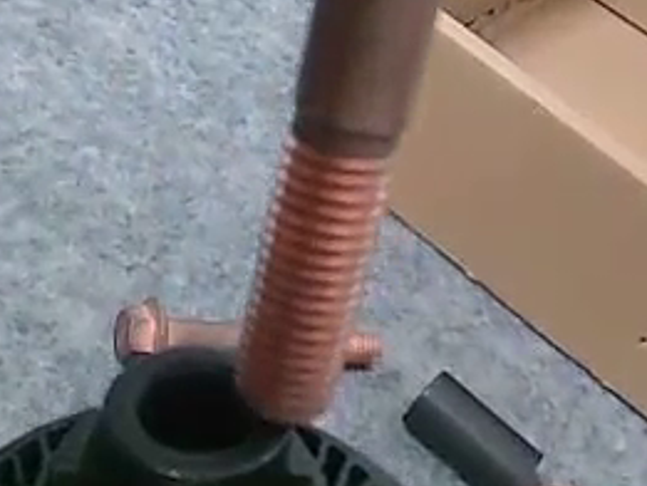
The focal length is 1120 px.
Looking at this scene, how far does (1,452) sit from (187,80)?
25.7cm

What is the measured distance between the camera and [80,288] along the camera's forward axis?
29.6 centimetres

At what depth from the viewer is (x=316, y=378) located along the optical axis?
4.53 inches

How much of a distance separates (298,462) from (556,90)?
12.99 inches

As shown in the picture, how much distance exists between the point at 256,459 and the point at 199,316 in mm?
192

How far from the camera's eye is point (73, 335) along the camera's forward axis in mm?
286

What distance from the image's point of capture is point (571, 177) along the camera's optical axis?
0.311 metres

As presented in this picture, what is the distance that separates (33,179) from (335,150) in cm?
22.6

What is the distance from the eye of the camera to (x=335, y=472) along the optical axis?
120 mm

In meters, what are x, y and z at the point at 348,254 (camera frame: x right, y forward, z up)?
(0.002, 0.109, -0.001)

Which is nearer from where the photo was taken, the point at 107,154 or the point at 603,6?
the point at 107,154

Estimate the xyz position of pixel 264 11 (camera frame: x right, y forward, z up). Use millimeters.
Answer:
(-21, 397, 82)

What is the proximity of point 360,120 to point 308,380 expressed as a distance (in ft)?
0.096

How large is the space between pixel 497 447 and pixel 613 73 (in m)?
0.206

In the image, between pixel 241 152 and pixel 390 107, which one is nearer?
pixel 390 107

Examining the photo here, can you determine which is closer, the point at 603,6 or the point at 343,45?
the point at 343,45

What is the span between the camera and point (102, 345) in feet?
0.942

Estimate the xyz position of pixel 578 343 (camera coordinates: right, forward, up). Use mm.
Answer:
(74, 337, -29)

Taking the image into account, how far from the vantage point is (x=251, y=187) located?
34.1cm

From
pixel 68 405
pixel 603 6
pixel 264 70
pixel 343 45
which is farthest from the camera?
pixel 603 6

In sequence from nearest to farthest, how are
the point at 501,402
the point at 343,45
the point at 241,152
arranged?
the point at 343,45 < the point at 501,402 < the point at 241,152

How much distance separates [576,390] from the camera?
0.337 metres

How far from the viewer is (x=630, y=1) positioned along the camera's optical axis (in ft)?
1.536
